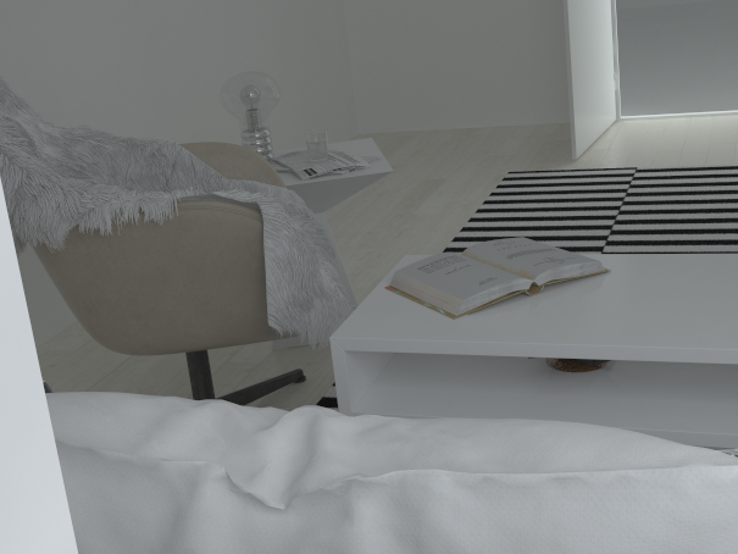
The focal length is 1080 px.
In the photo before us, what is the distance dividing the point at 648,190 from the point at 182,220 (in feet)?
8.85

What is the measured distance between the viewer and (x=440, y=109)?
241 inches

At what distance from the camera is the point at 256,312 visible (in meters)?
2.36

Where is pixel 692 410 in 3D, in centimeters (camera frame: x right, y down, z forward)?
(51, 21, 176)

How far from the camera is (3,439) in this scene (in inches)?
12.9

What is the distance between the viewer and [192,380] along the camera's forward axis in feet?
8.75

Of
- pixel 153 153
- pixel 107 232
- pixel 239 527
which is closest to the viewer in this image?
pixel 239 527

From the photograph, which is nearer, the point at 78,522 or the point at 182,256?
the point at 78,522

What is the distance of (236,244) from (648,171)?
291 cm

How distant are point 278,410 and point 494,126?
5.40m

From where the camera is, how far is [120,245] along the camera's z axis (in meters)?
2.23

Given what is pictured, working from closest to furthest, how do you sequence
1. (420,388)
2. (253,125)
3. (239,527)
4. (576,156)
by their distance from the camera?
(239,527) → (420,388) → (253,125) → (576,156)

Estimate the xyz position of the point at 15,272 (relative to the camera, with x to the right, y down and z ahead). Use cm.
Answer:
(-11, 0, 33)

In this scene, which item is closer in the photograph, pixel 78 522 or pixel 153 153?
pixel 78 522

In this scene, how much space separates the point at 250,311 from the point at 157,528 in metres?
1.65

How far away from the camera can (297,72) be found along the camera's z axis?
5.46 m

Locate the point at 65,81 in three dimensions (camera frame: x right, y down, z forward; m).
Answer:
(-1.03, -0.66, 3.58)

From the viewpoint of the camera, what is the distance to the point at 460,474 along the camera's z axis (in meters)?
0.62

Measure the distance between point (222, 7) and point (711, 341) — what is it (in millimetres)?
3465

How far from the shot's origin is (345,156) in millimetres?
3128

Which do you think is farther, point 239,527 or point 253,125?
point 253,125

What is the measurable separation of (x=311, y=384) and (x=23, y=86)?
1377mm

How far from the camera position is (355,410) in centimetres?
188
